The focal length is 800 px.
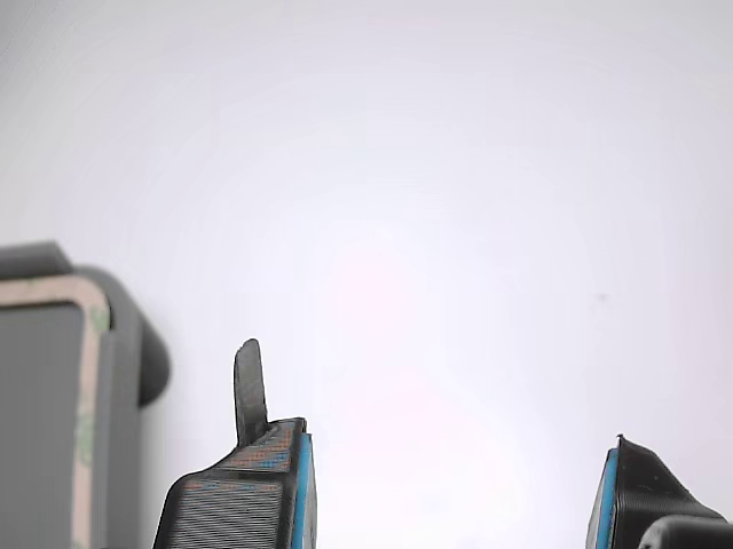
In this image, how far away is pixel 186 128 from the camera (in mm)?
412

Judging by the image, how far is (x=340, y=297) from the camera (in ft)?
1.175

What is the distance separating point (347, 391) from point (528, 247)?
0.108 meters

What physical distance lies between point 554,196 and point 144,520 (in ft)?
0.805

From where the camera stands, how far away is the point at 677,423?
31.9cm

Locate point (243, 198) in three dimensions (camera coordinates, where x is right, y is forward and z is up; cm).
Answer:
(-6.8, 38.8, 4.7)

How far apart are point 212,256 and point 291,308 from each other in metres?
0.050

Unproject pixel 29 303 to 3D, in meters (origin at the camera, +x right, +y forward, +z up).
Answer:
(-0.148, 0.303, -0.005)

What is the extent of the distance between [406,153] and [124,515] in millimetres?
227

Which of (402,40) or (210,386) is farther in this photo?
(402,40)

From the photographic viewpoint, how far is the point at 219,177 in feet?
1.294

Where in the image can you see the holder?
(129, 365)

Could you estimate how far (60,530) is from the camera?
256mm

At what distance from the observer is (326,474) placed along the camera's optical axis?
319mm

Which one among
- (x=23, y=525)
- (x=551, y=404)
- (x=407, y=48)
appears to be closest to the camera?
(x=23, y=525)

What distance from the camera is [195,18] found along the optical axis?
0.456m

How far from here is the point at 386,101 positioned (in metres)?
0.412

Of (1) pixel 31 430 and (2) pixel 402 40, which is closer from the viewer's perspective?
(1) pixel 31 430
